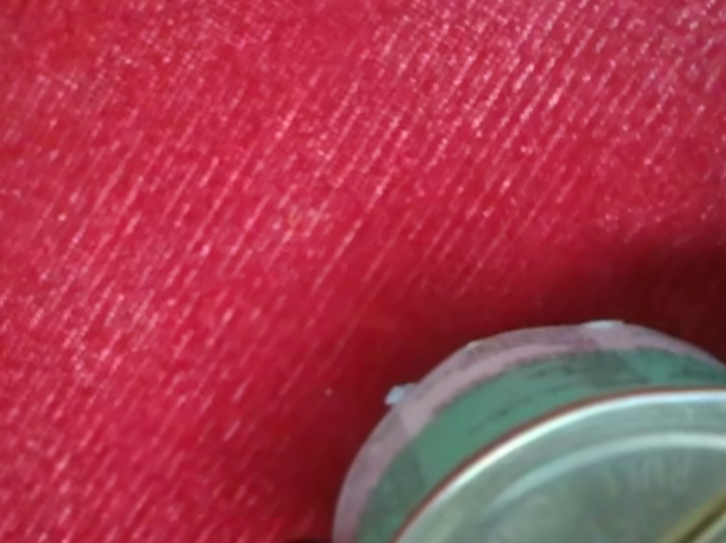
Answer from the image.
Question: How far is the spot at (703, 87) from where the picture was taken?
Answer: 4.8 in

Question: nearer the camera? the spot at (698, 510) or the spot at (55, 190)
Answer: the spot at (698, 510)

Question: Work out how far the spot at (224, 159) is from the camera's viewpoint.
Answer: 4.8 in

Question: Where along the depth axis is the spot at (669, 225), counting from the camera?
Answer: 4.9 in

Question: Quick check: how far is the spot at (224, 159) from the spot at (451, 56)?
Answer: 1.1 in

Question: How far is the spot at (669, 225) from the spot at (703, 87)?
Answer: 0.6 in

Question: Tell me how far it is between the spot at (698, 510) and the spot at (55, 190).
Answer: 3.1 in

